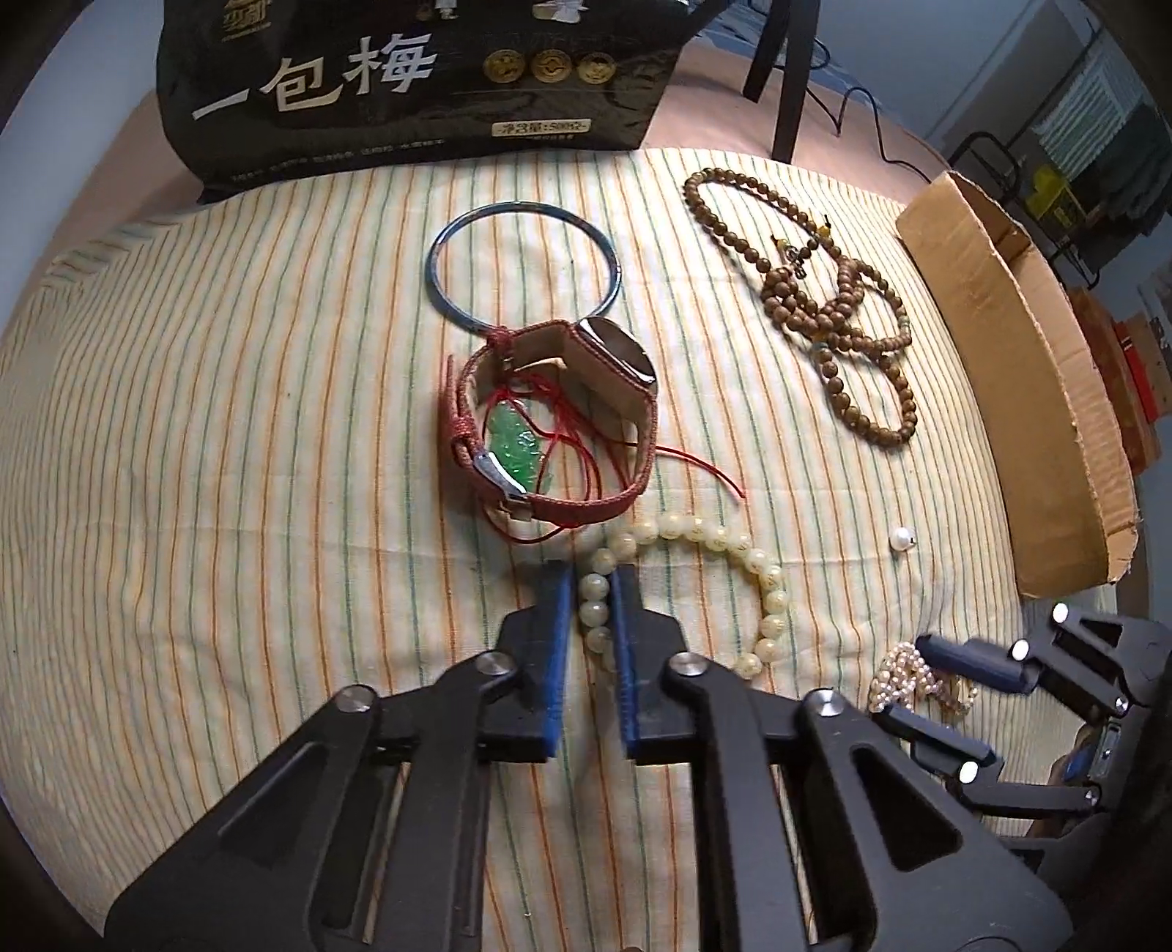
<question>Is the red-strap watch located at <595, 348> small enough across to fit a 3 inches opening?
1) No
2) Yes</question>
<answer>2</answer>
<question>Tell me how far it is between the striped cloth located at <238, 526> and the red-strap watch located at <595, 348>.
1) 2.8 inches
2) 4.7 inches</question>
<answer>2</answer>
